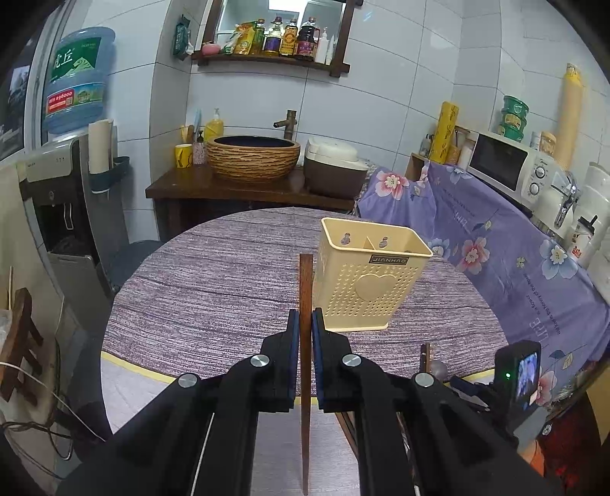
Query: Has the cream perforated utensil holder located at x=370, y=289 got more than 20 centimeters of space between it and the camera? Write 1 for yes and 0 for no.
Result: 1
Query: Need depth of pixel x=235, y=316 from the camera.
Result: That's 33.1 centimeters.
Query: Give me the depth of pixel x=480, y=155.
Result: It's roughly 79.5 centimeters from the lens.
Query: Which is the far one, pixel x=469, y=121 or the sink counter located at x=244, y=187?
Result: The more distant is pixel x=469, y=121.
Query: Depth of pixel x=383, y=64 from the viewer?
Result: Roughly 87.6 centimeters from the viewpoint.
